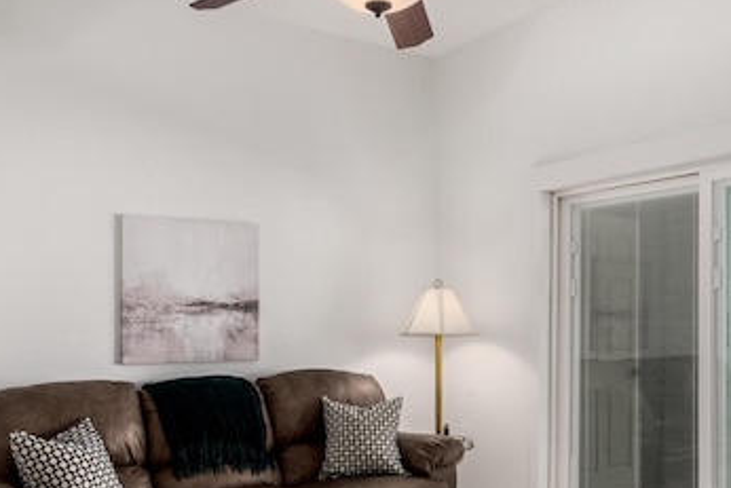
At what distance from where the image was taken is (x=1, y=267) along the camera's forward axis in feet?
11.8

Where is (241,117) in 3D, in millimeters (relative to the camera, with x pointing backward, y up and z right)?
(-4470, 733, -728)

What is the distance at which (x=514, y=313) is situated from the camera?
456 centimetres

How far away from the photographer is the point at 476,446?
4753 mm

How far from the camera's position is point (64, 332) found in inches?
147

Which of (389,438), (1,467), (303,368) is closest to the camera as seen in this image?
(1,467)

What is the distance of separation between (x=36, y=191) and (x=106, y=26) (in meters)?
0.96

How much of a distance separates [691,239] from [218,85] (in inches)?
105

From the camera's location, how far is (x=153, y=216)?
13.3 ft

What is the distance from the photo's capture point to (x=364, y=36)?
16.1ft

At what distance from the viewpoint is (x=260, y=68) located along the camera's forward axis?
4.56m

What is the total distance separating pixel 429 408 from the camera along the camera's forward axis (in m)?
5.07

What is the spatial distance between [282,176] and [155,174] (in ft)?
2.64

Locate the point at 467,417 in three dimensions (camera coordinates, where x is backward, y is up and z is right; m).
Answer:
(-4.82, -1.13, 0.66)

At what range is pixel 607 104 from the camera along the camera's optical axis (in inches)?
161

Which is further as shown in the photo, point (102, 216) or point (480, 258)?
point (480, 258)

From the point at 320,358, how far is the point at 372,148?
4.66 feet

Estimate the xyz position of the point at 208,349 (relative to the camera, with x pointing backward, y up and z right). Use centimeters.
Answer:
(-414, -59, -88)

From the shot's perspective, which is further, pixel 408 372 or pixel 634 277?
pixel 408 372

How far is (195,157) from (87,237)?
771mm

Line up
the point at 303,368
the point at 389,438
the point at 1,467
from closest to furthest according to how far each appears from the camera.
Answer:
the point at 1,467
the point at 389,438
the point at 303,368

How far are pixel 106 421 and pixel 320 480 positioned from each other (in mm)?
1090
